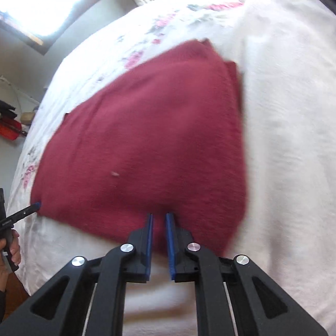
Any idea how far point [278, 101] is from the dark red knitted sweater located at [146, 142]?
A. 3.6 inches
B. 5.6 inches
B

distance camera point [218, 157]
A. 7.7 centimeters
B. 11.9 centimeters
B

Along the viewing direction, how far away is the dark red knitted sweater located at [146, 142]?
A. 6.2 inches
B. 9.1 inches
A

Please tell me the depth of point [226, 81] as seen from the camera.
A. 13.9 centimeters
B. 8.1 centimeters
A

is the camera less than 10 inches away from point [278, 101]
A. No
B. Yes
B

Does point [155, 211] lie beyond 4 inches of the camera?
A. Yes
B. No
A

